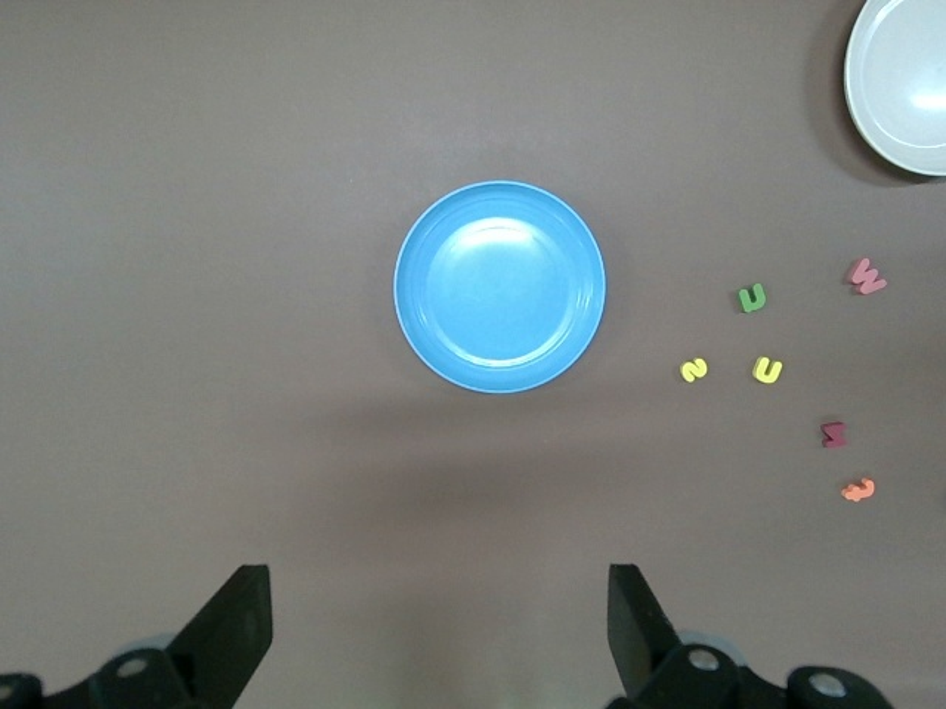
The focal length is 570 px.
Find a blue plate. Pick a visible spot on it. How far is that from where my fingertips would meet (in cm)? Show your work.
Where the fingertips would meet: at (441, 577), depth ~ 16.4 cm
Blue plate: at (500, 266), depth ~ 54.9 cm
Ahead = object depth - fingertip depth = 54.9 - 16.4 = 38.5 cm
Right of the fingertips ~ 3.2 cm
Down from the fingertips ~ -15.3 cm
Total distance = sqrt(ahead**2 + right**2 + down**2) = sqrt(38.5**2 + 3.2**2 + (-15.3)**2) = 41.6 cm
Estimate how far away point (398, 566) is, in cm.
60.6
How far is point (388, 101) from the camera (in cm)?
52.8
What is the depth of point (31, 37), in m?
0.518
